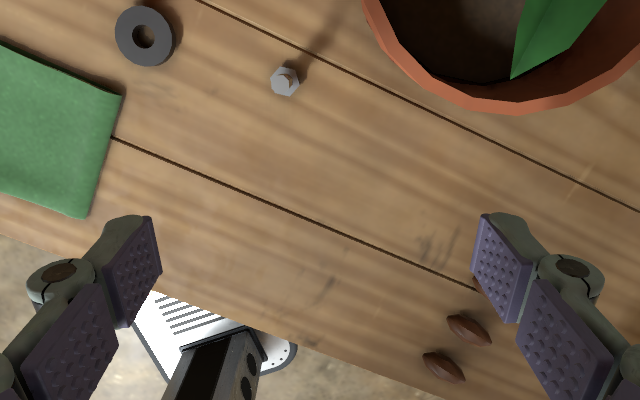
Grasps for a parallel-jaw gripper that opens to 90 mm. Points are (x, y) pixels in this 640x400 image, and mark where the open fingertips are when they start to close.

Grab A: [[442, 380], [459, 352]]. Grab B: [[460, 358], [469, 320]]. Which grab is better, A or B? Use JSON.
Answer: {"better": "A", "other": "finger_hits_object"}

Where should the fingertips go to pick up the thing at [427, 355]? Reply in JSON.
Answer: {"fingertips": [[436, 381], [447, 344]]}

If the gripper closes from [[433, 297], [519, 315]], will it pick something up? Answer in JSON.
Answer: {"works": false, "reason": "misses"}

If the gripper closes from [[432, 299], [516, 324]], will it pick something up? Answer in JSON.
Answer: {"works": false, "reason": "slips"}

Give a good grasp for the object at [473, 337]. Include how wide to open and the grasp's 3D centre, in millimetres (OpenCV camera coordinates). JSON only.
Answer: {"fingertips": [[458, 345], [474, 306]], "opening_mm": 42, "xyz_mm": [132, 114, 371]}

